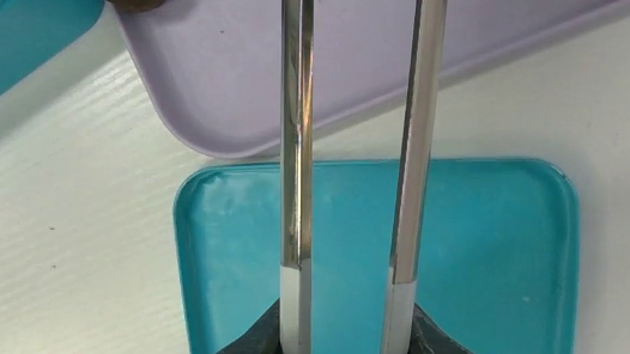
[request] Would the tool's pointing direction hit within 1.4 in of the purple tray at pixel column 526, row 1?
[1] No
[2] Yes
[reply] 1
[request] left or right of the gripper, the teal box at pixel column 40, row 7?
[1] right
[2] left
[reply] 2
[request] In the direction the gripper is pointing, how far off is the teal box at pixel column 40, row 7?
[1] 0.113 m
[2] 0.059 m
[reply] 1
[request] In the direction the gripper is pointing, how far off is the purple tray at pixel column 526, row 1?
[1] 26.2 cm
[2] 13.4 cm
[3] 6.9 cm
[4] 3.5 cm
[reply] 2
